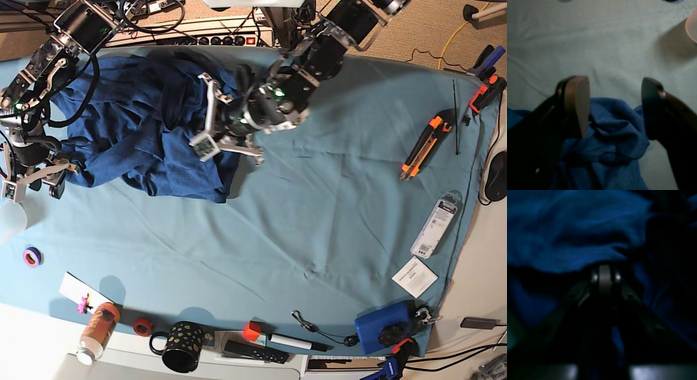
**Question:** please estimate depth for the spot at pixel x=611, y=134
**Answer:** 18.1 cm.

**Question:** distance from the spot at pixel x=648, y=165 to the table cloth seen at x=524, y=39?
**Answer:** 29.8 cm.

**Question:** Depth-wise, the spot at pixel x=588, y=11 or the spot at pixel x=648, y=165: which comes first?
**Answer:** The spot at pixel x=648, y=165.

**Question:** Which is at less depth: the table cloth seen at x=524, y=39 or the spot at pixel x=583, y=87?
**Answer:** The spot at pixel x=583, y=87.

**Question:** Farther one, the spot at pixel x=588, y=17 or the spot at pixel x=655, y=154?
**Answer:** The spot at pixel x=588, y=17.

